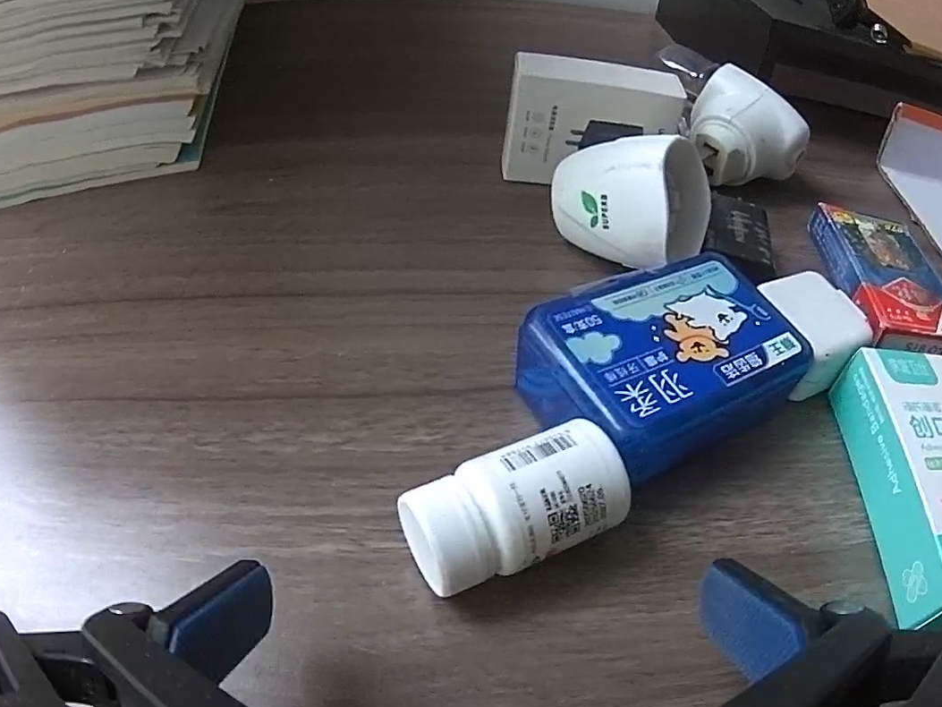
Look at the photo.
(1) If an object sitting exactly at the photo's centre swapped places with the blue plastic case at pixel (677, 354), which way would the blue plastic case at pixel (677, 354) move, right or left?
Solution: left
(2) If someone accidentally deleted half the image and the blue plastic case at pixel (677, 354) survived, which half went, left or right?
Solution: left
